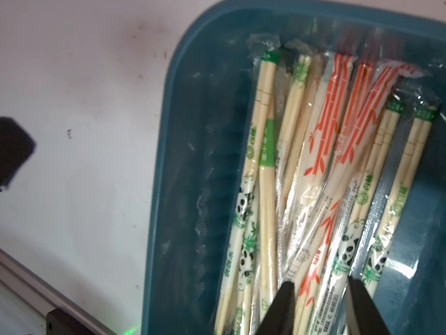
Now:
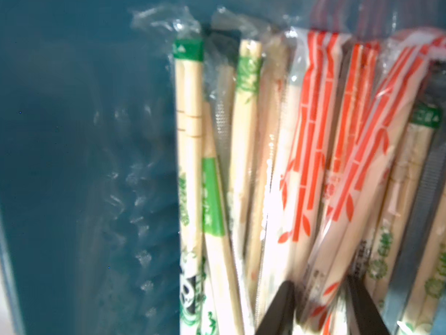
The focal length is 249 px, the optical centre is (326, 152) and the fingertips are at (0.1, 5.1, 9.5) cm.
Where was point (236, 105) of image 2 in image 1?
[292, 89]
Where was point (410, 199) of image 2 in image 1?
[384, 155]
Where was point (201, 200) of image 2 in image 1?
[261, 144]
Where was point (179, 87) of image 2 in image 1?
[261, 76]
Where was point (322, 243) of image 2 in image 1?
[331, 178]
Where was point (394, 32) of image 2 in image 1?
[381, 58]
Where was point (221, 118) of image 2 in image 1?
[280, 96]
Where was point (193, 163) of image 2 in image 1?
[261, 120]
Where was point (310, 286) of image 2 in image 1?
[321, 207]
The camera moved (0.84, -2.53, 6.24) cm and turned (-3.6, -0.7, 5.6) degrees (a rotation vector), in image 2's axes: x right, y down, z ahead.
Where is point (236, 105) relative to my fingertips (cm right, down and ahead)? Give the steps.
In image 1: (292, 89)
Lens distortion: small
Corrected for the turn = (292, 89) rotated by (3.6, 0.7, -5.6) degrees = (288, 76)
Parallax in x = 288 - 236 = 52 px
Pixels from centre = 288 - 326 = -38 px
Depth = (focal length × move right - pixels from centre × move ahead) / parallax = (249 × 0.84 - (-38) × 6.24) / 52 = (209.16 - (-237.12)) / 52 = 446.28 / 52 = 8.6 cm
Right of the camera = (x - centre x) × depth / focal length = (236 - 326) × 8.6 / 249 = -3.1 cm
Down from the camera = (y - centre y) × depth / focal length = (105 - 152) × 8.6 / 249 = -1.6 cm
From the fingertips = (right, down, depth) - fingertips = (-3.1, -1.6, 8.6) - (0.1, 5.1, 9.5) = (-3.2, -6.7, -0.9) cm
Between the fingers? no
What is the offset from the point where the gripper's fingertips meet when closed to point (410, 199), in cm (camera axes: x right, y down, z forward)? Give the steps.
In image 1: (384, 155)
Lens distortion: small
Corrected for the turn = (384, 155) rotated by (3.6, 0.7, -5.6) degrees = (387, 133)
Parallax in y = 133 - 199 = -66 px
Pixels from centre = 133 - 152 = -19 px
Depth = (focal length × move down - pixels from centre × move ahead) / parallax = (249 × (-2.53) - (-19) × 6.24) / (-66) = (-629.97 - (-118.56)) / (-66) = -511.41 / (-66) = 7.7 cm
Right of the camera = (x - centre x) × depth / focal length = (410 - 326) × 7.7 / 249 = 2.6 cm
Down from the camera = (y - centre y) × depth / focal length = (199 - 152) × 7.7 / 249 = 1.5 cm
From the fingertips = (right, down, depth) - fingertips = (2.6, 1.5, 7.7) - (0.1, 5.1, 9.5) = (2.5, -3.6, -1.8) cm
Between the fingers? no
